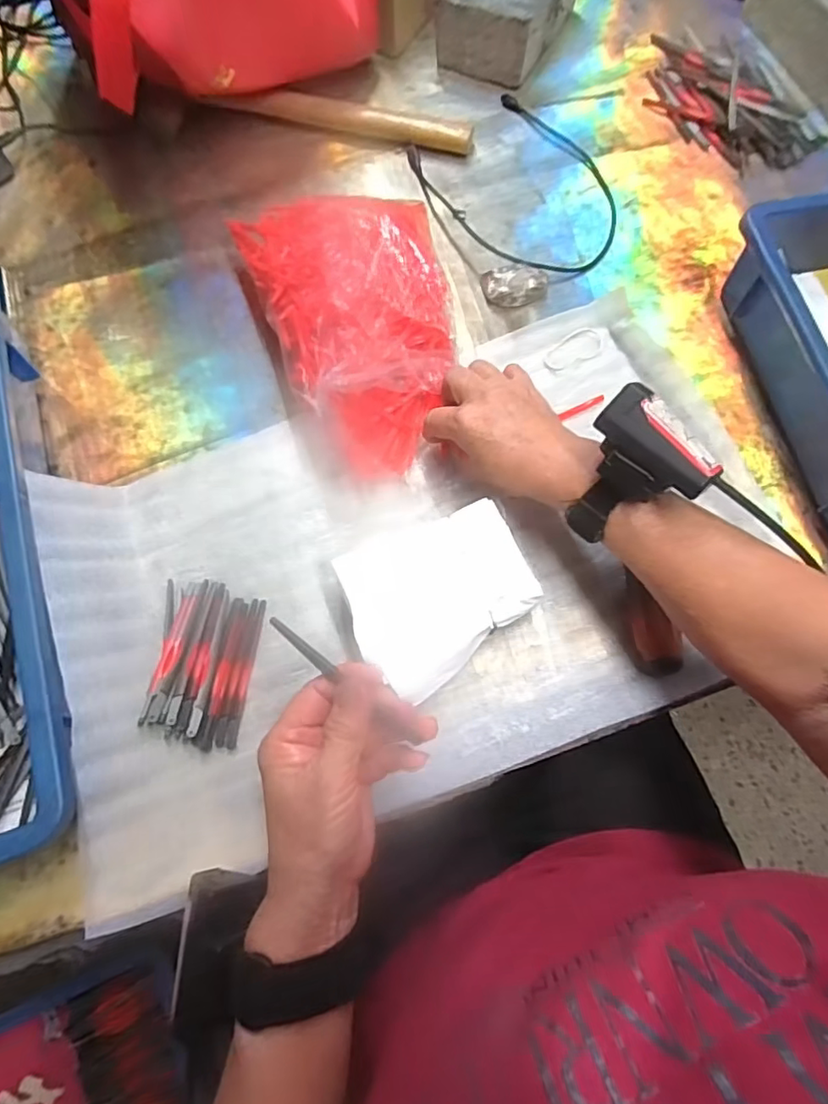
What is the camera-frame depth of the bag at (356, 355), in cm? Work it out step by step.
Edge pixels: (305, 199), (402, 477)
Actual size across the line of sight: about 23.3 cm
Size in the image = sqrt((402 - 305)^2 + (477 - 199)^2) = 294 px
Focal length: about 560 px
Depth = focal length * actual size / size in the image = 560 * 23.3 / 294 = 44.4 cm
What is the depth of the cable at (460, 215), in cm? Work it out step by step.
Edge pixels: (413, 145), (564, 279)
Actual size across the line of sight: about 19.0 cm
Size in the image = sqrt((564 - 413)^2 + (279 - 145)^2) = 202 px
Depth = focal length * actual size / size in the image = 560 * 19.0 / 202 = 52.7 cm
